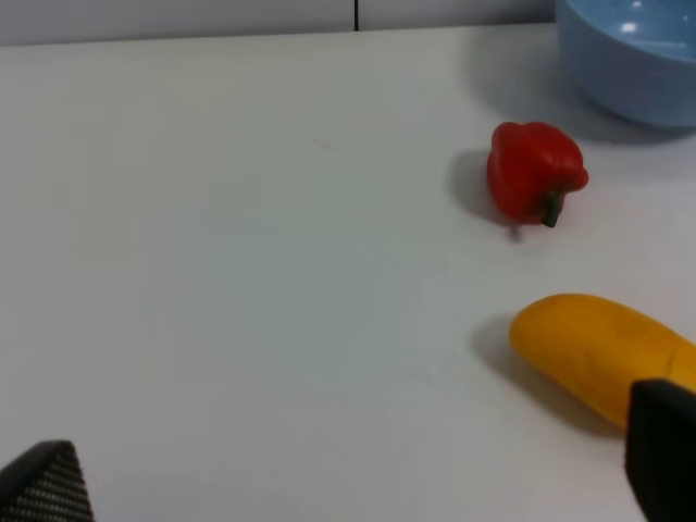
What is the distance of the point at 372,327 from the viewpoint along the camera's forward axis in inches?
17.13

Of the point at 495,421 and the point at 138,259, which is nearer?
the point at 495,421

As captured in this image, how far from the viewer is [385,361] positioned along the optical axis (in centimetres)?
41.8

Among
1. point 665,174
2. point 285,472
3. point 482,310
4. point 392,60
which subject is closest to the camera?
point 285,472

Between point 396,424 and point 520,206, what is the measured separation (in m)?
0.19

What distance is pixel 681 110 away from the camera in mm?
503

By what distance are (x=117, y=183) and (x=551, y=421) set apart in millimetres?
364

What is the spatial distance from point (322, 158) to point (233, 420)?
0.24 meters

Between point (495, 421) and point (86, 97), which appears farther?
point (86, 97)

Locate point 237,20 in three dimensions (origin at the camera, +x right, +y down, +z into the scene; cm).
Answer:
(-10.8, -23.4, 65.8)

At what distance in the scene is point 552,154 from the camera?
0.46 metres

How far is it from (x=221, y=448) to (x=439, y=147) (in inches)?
12.14

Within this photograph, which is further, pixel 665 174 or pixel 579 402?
pixel 665 174

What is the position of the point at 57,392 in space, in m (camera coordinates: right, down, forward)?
(-0.175, 0.081, 0.403)

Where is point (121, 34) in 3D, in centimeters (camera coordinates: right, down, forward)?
(-22.4, -22.1, 66.2)

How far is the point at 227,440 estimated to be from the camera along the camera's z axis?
0.38 metres

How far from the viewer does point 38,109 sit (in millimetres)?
585

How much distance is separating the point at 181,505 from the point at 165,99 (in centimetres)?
37.4

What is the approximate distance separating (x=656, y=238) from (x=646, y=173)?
0.237 feet

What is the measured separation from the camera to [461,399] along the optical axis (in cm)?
40.1

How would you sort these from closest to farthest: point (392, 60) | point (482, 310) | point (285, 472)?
1. point (285, 472)
2. point (482, 310)
3. point (392, 60)

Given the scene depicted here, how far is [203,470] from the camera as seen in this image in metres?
0.37

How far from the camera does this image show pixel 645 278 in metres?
0.47
